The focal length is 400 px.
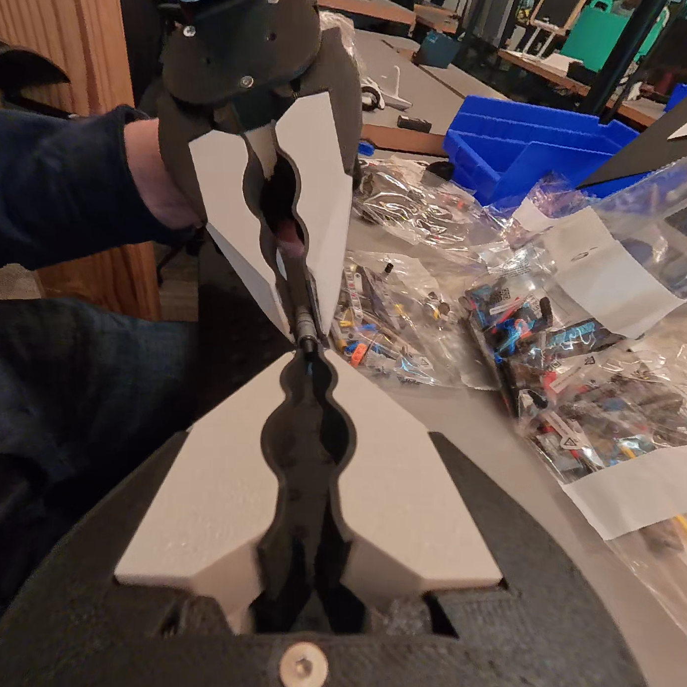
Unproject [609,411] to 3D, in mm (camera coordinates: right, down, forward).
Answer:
(204, 56, 326)

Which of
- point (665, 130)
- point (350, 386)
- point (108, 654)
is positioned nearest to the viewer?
point (108, 654)

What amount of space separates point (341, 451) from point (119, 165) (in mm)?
277

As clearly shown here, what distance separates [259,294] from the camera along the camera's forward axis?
166 millimetres

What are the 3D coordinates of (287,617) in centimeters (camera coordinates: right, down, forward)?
(-2.6, 12.6, 16.7)

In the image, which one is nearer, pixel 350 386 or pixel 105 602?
pixel 105 602

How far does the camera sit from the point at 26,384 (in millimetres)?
326

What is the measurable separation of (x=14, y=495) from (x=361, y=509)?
250 mm

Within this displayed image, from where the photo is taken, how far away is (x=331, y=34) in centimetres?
19.0

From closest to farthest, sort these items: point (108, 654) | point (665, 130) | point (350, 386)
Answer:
1. point (108, 654)
2. point (350, 386)
3. point (665, 130)

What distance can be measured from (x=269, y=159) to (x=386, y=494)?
18.3 cm

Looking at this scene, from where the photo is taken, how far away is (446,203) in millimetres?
554

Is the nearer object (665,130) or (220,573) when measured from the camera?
(220,573)

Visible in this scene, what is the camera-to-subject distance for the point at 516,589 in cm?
6.1

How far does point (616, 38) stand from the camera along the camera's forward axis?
2680 millimetres

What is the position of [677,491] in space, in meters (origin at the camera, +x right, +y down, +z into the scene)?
(0.211, 0.097, 0.265)

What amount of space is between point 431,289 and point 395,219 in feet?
0.45

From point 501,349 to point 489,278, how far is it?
0.354 feet

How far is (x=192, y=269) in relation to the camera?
162.3 cm

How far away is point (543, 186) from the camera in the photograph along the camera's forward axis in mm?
582

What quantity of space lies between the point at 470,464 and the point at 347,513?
0.03m

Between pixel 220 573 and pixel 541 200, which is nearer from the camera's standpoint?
pixel 220 573

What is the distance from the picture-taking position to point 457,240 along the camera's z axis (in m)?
0.51
